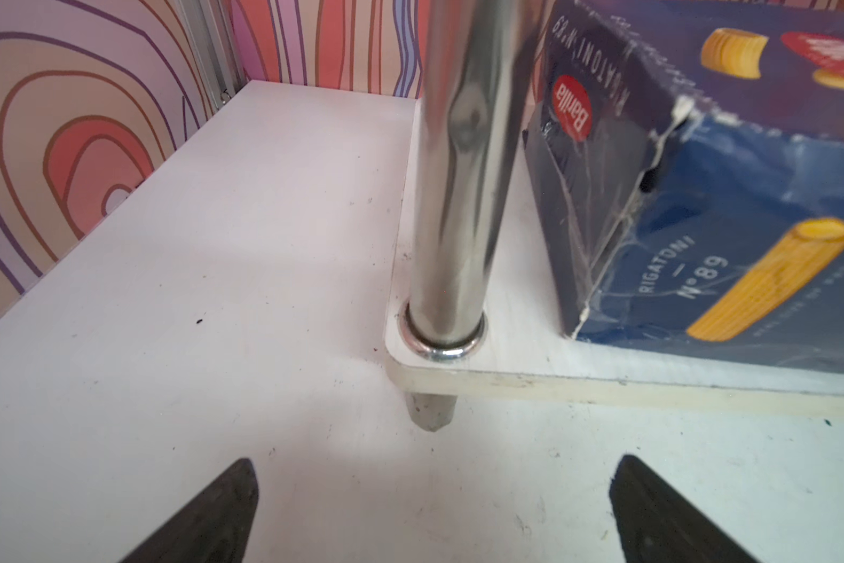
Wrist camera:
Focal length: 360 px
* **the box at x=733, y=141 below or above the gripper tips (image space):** above
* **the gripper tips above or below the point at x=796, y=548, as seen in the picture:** above
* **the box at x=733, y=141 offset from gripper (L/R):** right by 63 mm
